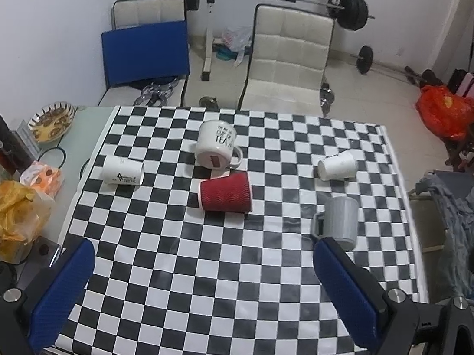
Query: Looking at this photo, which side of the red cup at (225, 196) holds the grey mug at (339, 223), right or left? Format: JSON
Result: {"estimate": "right"}
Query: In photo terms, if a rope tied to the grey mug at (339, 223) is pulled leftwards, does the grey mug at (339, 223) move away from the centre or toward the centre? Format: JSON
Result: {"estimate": "toward the centre"}
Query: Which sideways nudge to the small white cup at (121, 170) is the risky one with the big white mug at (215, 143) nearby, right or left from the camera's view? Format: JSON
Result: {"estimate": "right"}
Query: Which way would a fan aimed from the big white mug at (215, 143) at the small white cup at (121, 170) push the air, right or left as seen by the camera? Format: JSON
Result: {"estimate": "left"}
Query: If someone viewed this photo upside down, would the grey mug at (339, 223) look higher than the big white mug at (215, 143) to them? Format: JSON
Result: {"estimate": "yes"}
